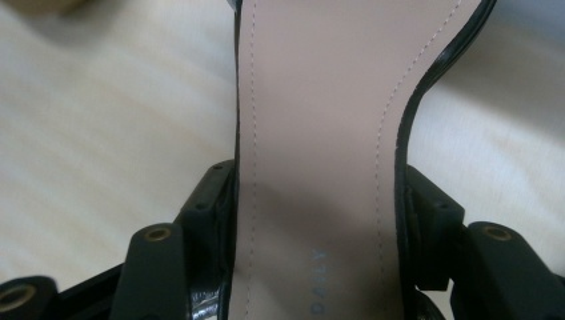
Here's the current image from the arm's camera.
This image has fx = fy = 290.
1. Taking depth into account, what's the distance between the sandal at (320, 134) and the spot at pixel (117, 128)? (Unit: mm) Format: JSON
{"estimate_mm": 136}
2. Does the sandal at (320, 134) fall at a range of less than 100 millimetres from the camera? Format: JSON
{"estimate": true}
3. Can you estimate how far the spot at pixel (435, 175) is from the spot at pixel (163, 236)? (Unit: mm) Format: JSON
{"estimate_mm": 126}
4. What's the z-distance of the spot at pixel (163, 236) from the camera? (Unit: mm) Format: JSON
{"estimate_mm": 66}
